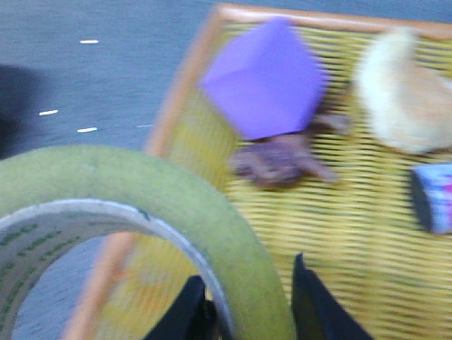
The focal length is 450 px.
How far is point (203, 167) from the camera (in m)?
0.340
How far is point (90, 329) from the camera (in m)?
0.255
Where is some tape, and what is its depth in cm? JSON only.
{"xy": [35, 204], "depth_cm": 10.7}
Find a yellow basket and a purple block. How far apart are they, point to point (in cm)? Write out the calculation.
Yellow basket: pixel (407, 281), depth ≈ 31.1 cm
Purple block: pixel (266, 79), depth ≈ 31.9 cm
Offset in the image plane ≈ 17.2 cm
Depth offset = 31.9 − 31.1 = 0.8 cm
Distance = √(offset in the image plane² + depth offset²) = √(17.2² + 0.8²) = 17.2 cm
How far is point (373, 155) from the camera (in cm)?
36.4
